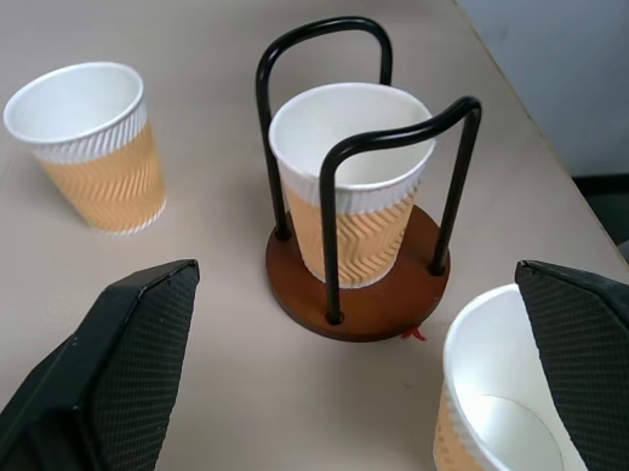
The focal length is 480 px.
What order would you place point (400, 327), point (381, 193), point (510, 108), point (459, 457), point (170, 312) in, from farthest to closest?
point (510, 108) → point (400, 327) → point (381, 193) → point (459, 457) → point (170, 312)

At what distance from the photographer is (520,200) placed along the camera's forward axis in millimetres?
308

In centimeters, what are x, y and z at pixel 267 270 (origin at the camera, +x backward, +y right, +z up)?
(-27.1, -2.7, -2.0)

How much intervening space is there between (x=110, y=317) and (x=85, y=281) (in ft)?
0.779

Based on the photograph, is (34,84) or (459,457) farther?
(34,84)

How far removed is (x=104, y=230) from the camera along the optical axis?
29.9 cm

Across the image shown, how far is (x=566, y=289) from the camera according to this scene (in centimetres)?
8.6

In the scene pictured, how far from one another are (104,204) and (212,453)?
15.2 centimetres

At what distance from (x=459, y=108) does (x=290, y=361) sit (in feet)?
0.482

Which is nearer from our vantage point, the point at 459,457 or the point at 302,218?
the point at 459,457

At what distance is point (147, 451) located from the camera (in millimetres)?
75

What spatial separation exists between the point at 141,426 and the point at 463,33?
45.2 centimetres

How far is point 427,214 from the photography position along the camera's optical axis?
0.295 meters

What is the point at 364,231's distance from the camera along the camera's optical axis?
0.708ft

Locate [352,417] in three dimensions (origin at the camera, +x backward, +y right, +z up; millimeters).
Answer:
(-226, 18, -87)

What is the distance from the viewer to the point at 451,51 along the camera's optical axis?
41.8 cm

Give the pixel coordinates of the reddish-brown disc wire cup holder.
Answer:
[358,298]

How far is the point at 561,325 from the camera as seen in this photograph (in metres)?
0.086
